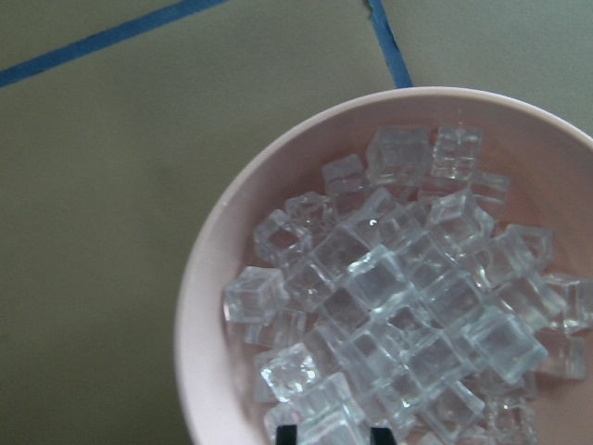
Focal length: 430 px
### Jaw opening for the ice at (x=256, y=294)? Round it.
3 centimeters or so.

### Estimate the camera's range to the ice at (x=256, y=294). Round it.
It's 20 centimeters away.

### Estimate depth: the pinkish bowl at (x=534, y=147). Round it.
Around 18 centimeters.

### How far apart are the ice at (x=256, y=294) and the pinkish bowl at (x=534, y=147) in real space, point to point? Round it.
Just about 14 centimeters.

